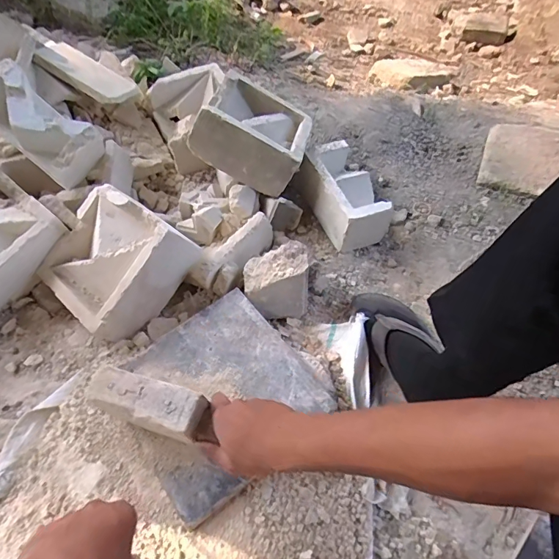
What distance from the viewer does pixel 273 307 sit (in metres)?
0.71

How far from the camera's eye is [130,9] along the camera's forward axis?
1.21 m

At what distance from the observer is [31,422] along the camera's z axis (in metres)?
0.61

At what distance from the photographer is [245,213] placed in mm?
826

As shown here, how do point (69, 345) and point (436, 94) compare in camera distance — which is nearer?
point (69, 345)

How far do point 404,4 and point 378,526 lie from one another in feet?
6.64

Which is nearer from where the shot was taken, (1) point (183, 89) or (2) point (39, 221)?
(2) point (39, 221)

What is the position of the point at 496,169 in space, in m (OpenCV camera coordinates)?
(0.460, -0.234, 0.907)

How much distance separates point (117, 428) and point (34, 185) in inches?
20.01

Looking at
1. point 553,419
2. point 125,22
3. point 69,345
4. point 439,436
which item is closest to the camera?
point 553,419

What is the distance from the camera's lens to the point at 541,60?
1.57m

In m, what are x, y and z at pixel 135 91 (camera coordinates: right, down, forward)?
(-0.317, -0.414, 0.941)

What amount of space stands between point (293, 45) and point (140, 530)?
5.496 feet

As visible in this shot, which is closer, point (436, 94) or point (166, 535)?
point (166, 535)

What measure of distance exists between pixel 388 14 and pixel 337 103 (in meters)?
1.03

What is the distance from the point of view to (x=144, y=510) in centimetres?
52.6

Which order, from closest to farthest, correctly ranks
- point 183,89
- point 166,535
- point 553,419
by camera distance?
point 553,419 → point 166,535 → point 183,89

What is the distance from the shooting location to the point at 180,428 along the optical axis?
1.550 ft

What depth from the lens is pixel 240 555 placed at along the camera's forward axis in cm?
51.2

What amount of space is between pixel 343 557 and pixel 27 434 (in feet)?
1.51

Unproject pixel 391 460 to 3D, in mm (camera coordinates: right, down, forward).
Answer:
(88, 143, 338)

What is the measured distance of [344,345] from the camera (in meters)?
0.71

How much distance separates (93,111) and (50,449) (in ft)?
2.43
